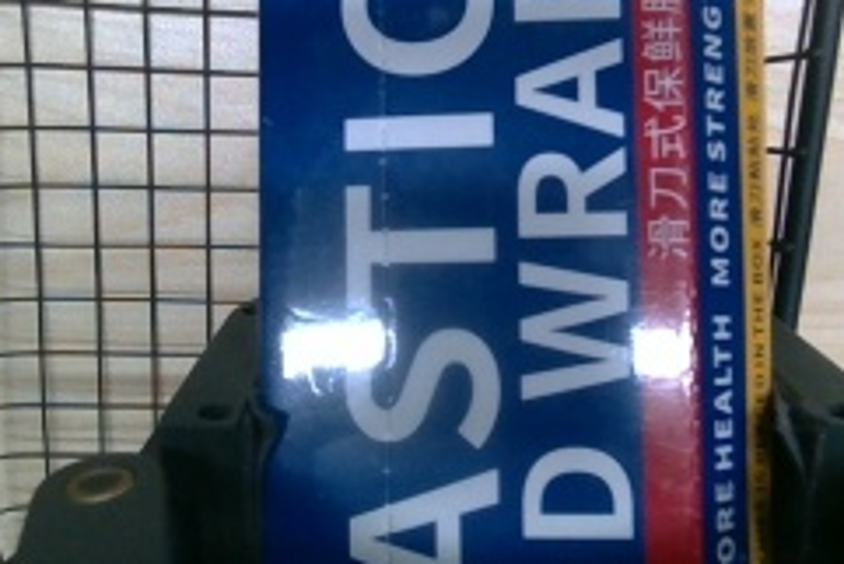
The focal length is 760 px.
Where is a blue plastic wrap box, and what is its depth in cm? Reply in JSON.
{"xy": [499, 282], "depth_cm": 7.4}
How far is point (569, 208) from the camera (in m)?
0.074
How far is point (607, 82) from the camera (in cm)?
7.3
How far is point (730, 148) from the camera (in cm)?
7.3
